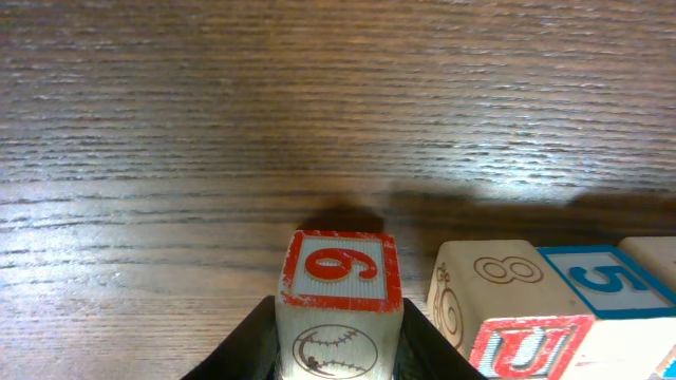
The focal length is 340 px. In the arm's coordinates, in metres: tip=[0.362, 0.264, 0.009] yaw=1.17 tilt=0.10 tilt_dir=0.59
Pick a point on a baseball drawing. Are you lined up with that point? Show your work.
Baseball drawing: at (334, 348)
Spot straight below the gripper: (334, 314)
Error right in the image ≈ -0.001 m
Error up in the image ≈ 0.004 m
Image right, in the arm's axes = (cos(yaw), sin(yaw)) = (cos(1.17), sin(1.17)) = (0.390, 0.921)
Image up, in the arm's axes = (-sin(yaw), cos(yaw)) = (-0.921, 0.390)
Move = error right * image right + error up * image up = -0.001 * (0.390, 0.921) + 0.004 * (-0.921, 0.390) = (-0.004, 0.001) m
Target = tip + move = (0.362, 0.264) + (-0.004, 0.001) = (0.358, 0.265) m
Distance to move = sqrt((-0.004)^2 + 0.001^2) = 0.004 m
Lined up (within 0.02 m)? 0.004 < 0.02, so yes
